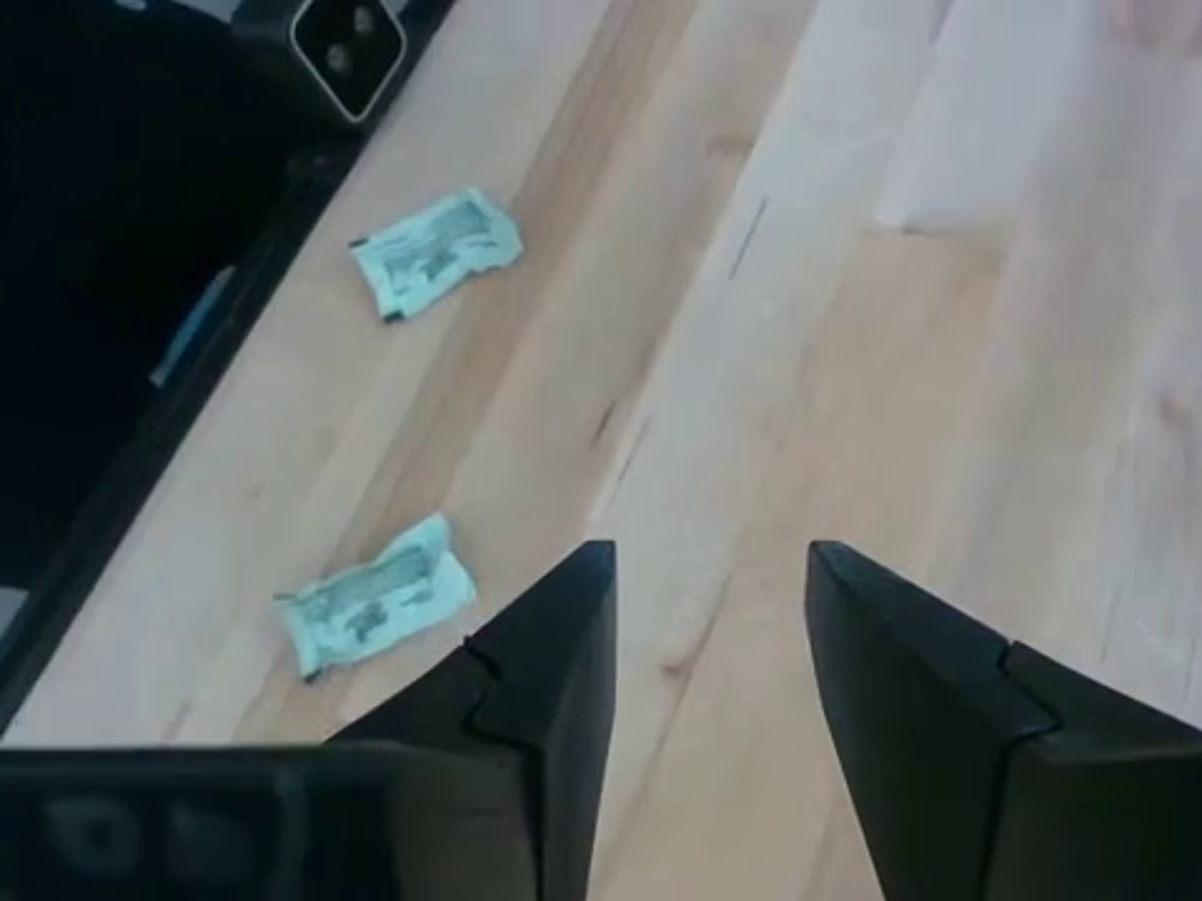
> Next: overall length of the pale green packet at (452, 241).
The longest visible dimension of the pale green packet at (452, 241) is 2.0 in.
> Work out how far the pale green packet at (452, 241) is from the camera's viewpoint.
The estimated depth of the pale green packet at (452, 241) from the camera is 10.8 in.
